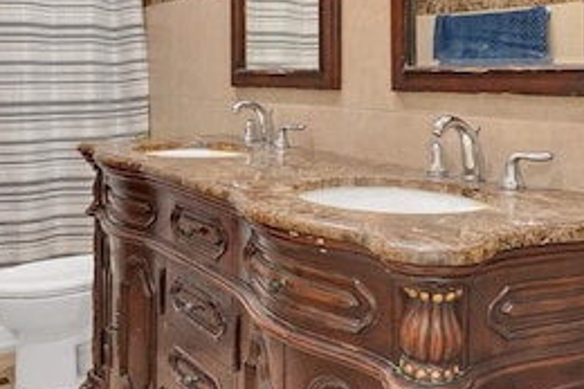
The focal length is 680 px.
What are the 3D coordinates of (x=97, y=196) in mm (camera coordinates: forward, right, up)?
(2129, -577, 8)

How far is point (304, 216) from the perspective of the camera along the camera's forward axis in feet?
3.47

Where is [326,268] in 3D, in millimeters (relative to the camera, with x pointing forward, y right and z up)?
(1084, 58, -109)

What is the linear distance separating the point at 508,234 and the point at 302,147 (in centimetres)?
117

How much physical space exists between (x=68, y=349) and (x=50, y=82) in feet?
3.64

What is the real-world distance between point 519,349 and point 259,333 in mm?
498

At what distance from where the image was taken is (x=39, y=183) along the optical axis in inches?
120

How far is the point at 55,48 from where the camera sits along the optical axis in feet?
9.79

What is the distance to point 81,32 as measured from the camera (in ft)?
9.92

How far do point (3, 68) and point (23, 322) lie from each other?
1.06 metres

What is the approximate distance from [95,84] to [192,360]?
181 centimetres

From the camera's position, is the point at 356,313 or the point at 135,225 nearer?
the point at 356,313

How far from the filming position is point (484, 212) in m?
1.12

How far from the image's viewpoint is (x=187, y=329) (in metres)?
1.64

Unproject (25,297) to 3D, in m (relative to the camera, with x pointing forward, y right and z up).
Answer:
(2.47, -0.89, -0.33)

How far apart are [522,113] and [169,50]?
1.90m

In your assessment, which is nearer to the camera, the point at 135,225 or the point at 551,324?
the point at 551,324

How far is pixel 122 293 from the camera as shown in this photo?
1.98 meters

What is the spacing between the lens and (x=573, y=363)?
3.51 feet

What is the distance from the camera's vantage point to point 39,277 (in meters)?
2.70
